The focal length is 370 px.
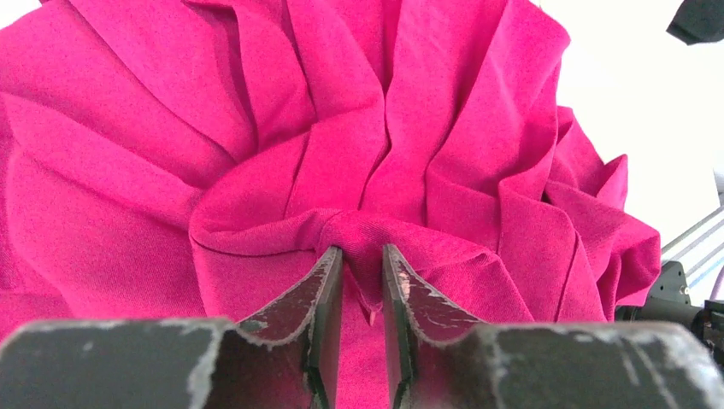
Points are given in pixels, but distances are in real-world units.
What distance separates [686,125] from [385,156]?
0.49 metres

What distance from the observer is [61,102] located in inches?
6.37

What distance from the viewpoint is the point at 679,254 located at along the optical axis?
1.490 feet

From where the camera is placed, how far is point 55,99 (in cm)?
16.1

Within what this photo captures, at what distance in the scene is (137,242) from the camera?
0.17m

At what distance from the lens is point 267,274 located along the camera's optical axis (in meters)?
0.15

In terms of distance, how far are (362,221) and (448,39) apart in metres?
0.12

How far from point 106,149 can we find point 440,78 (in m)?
0.17

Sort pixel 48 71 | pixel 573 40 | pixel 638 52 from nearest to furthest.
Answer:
pixel 48 71 → pixel 573 40 → pixel 638 52

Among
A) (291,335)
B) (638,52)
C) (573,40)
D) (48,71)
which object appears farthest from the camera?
(638,52)

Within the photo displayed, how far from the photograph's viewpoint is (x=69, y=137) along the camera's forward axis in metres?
0.16

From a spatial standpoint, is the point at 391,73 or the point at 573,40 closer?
the point at 391,73

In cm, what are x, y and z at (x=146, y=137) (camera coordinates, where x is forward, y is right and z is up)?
(17.2, -10.0, 3.1)

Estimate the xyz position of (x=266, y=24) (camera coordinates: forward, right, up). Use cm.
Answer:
(17.6, -4.6, 8.6)

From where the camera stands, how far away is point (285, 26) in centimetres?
18.0

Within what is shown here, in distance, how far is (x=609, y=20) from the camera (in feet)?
1.30

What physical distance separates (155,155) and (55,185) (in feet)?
0.14

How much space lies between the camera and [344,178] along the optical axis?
7.26 inches

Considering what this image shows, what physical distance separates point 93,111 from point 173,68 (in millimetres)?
40

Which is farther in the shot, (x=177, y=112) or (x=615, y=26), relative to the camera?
(x=615, y=26)

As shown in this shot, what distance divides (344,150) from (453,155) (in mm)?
64

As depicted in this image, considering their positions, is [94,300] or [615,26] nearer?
[94,300]

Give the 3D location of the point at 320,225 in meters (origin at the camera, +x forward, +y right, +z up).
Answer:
(0.150, -0.017, -0.009)
